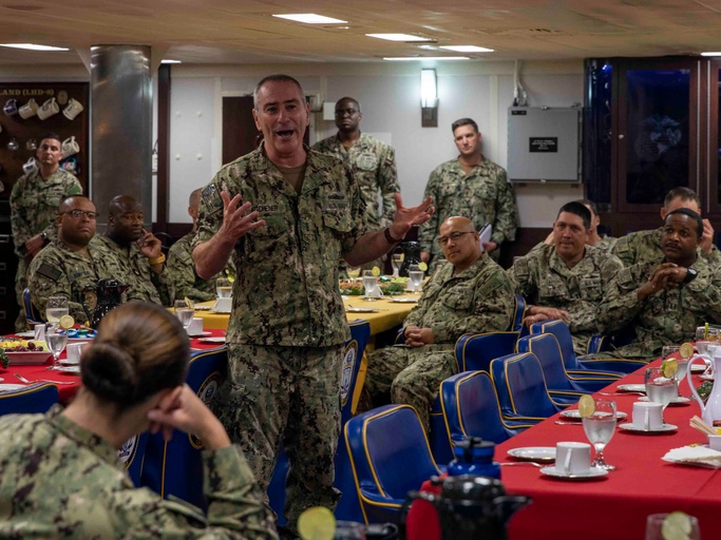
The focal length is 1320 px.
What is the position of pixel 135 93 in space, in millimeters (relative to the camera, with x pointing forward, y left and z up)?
(10336, 1764, 1388)

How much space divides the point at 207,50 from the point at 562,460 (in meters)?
9.08

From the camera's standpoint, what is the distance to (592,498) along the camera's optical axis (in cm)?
294

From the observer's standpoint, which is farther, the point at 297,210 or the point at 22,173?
the point at 22,173

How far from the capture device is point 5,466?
6.90ft

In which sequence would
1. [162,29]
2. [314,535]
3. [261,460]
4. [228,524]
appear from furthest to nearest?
1. [162,29]
2. [261,460]
3. [228,524]
4. [314,535]

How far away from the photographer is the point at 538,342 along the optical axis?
18.7 ft

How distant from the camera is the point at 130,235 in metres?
7.59

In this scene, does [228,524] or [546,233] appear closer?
[228,524]

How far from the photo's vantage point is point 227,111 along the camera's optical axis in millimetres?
13534

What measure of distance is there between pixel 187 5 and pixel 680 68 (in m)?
5.92

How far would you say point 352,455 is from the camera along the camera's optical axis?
3.46 meters

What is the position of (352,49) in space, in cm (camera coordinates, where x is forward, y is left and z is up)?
(1154, 7, 193)

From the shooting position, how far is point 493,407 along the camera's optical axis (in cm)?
451

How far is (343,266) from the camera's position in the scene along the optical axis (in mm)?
9706

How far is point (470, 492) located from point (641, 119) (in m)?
10.9

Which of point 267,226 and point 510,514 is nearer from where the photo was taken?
point 510,514

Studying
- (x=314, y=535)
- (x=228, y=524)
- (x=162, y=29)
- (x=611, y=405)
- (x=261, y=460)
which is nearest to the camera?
(x=314, y=535)

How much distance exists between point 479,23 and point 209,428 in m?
7.25

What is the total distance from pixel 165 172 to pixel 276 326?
9469 mm

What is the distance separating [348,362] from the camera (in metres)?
5.64

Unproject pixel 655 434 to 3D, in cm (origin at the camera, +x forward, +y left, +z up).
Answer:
(377, -83, -46)

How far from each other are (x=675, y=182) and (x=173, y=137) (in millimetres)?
5075
